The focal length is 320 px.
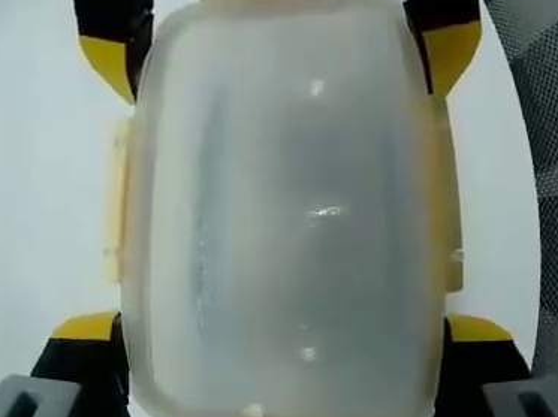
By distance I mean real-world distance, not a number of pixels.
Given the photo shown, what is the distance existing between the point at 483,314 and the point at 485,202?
0.204ft

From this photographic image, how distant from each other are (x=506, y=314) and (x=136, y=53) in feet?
0.720

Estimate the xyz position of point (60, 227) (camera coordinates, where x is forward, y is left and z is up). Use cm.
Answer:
(19.9, 16.5, -2.0)

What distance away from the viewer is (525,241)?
0.454 ft

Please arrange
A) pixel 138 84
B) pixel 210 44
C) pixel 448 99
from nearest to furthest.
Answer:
pixel 138 84 < pixel 210 44 < pixel 448 99

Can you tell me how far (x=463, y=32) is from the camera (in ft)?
0.261

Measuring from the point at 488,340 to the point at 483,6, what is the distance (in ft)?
0.724

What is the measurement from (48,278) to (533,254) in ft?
1.084

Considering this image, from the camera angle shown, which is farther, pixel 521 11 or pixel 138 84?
pixel 521 11

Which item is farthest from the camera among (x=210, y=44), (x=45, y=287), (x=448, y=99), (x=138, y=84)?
(x=45, y=287)

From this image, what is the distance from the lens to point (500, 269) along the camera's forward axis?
14.0 cm

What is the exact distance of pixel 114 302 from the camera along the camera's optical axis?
182 millimetres

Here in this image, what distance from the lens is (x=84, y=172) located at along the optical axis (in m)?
0.200

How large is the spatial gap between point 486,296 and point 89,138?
0.280 meters

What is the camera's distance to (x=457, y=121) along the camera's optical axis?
0.512ft

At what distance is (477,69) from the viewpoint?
157 millimetres

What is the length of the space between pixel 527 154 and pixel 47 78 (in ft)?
1.305

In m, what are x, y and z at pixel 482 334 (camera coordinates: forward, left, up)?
(0.083, -0.065, -0.044)

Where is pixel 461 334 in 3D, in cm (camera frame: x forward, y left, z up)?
(8.7, -5.9, -4.4)

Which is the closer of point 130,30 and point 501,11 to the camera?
point 130,30

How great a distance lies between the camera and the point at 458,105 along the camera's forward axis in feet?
0.515

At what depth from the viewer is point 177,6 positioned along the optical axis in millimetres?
207

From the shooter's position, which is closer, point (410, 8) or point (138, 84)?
point (410, 8)
